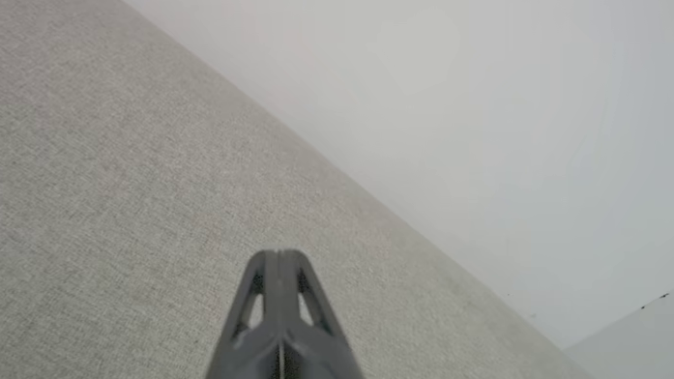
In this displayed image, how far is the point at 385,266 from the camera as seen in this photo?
0.39 m

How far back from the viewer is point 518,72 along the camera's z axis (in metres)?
0.62

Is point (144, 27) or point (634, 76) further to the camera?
point (634, 76)

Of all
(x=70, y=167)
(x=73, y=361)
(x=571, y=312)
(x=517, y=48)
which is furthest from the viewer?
(x=571, y=312)

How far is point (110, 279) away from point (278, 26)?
0.45 metres

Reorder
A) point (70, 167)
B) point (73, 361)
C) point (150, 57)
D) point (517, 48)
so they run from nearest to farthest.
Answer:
point (73, 361), point (70, 167), point (150, 57), point (517, 48)

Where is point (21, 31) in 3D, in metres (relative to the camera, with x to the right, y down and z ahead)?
(-0.199, -0.101, 0.281)

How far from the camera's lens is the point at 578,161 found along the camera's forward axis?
27.16 inches

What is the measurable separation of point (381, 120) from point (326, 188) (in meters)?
0.26

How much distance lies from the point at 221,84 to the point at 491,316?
0.34 m

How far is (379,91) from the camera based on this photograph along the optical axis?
62.6cm

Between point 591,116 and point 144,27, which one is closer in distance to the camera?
point 144,27

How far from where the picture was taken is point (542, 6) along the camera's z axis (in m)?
0.58

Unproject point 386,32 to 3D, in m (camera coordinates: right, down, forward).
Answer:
(0.057, -0.190, 0.587)

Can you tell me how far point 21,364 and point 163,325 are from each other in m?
0.06

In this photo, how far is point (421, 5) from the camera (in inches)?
22.52

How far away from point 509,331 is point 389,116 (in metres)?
0.30

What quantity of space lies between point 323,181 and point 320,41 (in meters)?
0.24

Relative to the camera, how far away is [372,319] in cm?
32.0

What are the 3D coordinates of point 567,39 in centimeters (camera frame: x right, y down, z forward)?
(27.0, -17.9, 59.9)

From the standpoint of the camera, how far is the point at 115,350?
18.7 cm

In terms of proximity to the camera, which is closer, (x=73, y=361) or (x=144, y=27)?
(x=73, y=361)

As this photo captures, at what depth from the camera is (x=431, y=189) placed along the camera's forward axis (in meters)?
0.71
